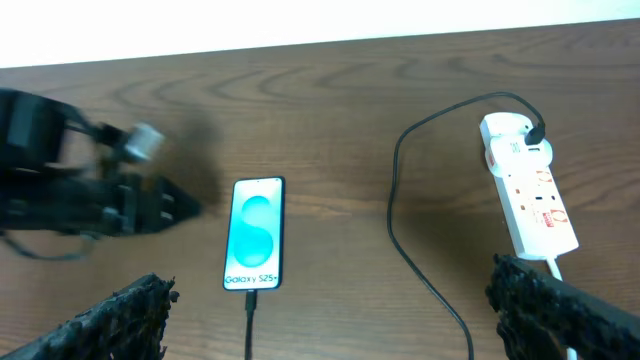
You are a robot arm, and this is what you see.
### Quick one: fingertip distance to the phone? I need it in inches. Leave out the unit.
14

